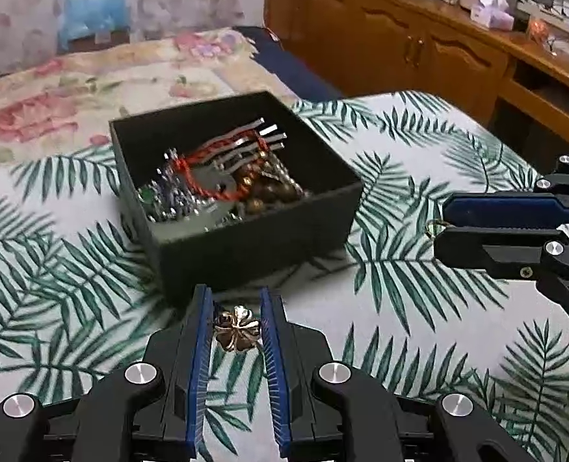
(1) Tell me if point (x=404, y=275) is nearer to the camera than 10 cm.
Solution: no
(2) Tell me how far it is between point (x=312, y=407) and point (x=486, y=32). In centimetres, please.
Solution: 138.0 cm
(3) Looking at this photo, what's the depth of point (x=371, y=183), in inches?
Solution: 12.9 in
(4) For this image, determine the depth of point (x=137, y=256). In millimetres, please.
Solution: 246 mm
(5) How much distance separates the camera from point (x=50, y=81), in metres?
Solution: 1.035 m
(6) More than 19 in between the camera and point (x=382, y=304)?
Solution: no
